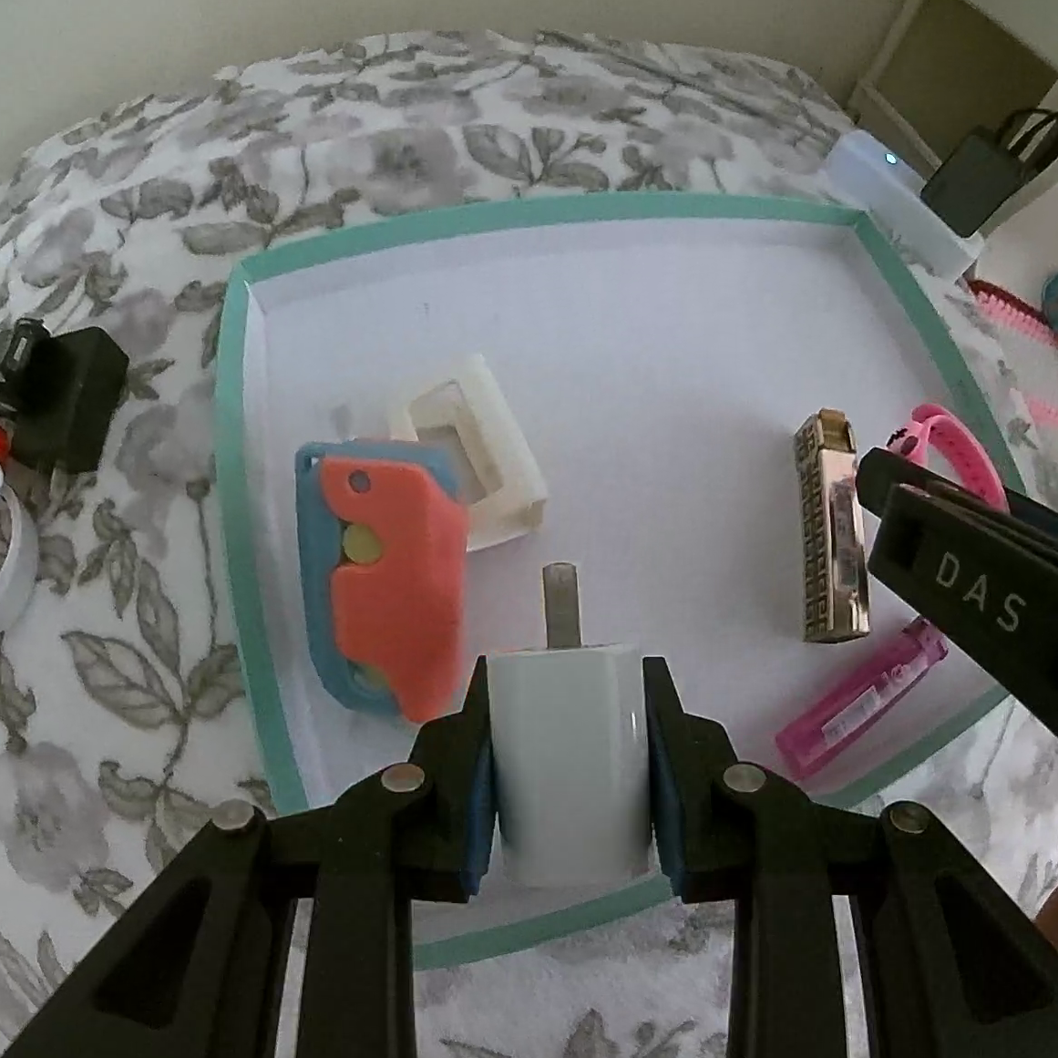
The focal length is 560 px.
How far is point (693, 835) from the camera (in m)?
0.072
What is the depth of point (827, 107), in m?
0.328
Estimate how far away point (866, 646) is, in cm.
18.1
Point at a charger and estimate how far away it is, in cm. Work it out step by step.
Position in the image: (570, 724)
Endpoints: (491, 729), (645, 718)
Size in the image = sqrt((645 - 491)^2 + (729 - 718)^2) = 154 px
Actual size: about 2.5 cm
Distance = focal length * actual size / size in the image = 560 * 2.5 / 154 = 9.1 cm
